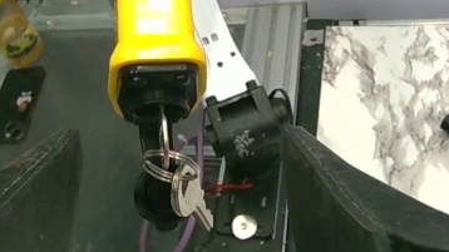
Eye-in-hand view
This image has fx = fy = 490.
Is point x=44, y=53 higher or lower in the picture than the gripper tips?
higher

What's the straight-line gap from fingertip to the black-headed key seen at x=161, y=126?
1.1 cm

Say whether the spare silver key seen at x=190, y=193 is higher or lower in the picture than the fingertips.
lower

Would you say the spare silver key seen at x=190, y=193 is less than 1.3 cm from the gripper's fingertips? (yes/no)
no

